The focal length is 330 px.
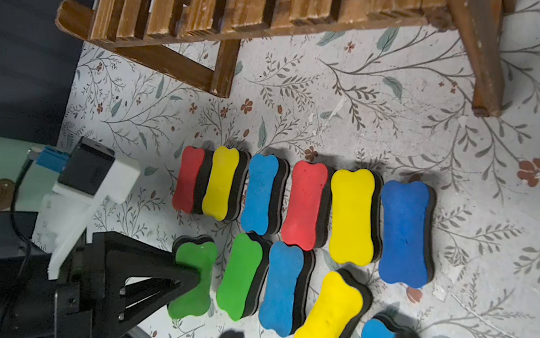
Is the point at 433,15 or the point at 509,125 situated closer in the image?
the point at 433,15

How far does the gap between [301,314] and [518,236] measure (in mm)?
182

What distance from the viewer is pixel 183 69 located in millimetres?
372

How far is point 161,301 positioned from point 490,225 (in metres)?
0.279

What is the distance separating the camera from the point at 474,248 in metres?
0.221

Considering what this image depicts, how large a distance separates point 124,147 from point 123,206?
0.277 ft

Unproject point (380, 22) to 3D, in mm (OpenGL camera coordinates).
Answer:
(48, 59, -137)

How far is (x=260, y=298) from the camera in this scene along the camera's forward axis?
0.326m

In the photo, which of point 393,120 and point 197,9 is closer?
point 197,9

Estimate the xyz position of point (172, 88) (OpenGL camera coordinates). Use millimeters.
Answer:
(-130, 105, -488)

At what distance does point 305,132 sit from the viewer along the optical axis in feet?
1.090

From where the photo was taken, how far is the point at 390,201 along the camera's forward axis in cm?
24.5

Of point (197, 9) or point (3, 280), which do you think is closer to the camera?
point (197, 9)

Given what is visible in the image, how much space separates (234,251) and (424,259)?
18.0 centimetres

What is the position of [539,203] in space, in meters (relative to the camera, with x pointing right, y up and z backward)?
(0.180, -0.022, -0.199)

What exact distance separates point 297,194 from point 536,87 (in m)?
0.201

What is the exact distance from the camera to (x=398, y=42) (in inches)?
11.01

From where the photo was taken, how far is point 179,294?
32.6 centimetres

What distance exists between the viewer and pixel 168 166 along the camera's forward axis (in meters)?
0.467

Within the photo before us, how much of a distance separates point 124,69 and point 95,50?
122 mm

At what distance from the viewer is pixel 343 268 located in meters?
0.283

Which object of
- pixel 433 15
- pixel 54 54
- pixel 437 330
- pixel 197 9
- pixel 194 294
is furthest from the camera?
pixel 54 54

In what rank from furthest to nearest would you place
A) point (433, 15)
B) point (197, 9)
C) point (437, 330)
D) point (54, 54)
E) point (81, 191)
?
1. point (54, 54)
2. point (81, 191)
3. point (437, 330)
4. point (197, 9)
5. point (433, 15)
